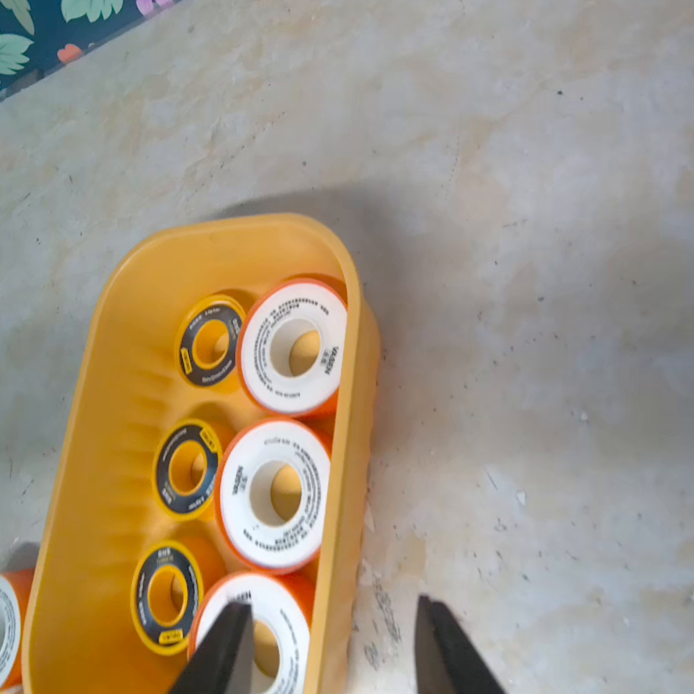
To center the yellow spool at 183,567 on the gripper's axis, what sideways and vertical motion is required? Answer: Left by 3 inches and down by 4 inches
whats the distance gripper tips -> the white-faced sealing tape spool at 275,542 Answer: Approx. 5 inches
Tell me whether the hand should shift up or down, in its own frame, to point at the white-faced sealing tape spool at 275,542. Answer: Down
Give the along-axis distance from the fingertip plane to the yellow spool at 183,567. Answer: Approx. 4 inches
